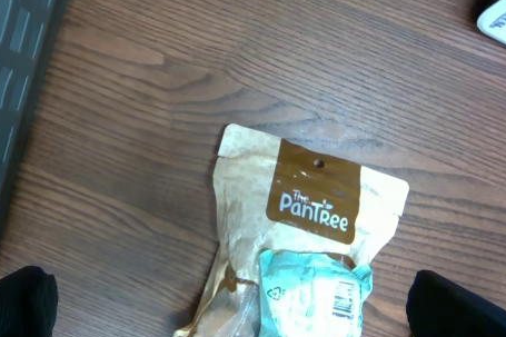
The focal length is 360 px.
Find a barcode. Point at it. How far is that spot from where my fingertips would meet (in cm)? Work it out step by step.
Where the fingertips would meet: at (220, 288), depth ≈ 9.5 cm
Barcode: at (346, 289), depth ≈ 23.8 cm
Forward = object depth − fingertip depth = 23.8 − 9.5 = 14.3 cm
Right of the fingertips ≈ 8.1 cm
Down from the fingertips ≈ 5.1 cm
Distance = √(forward² + right² + down²) = √(14.3² + 8.1² + 5.1²) = 17.2 cm
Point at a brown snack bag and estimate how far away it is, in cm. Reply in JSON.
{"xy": [304, 202], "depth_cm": 25.8}
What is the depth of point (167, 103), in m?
0.288
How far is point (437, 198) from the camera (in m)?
0.289
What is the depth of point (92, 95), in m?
0.289
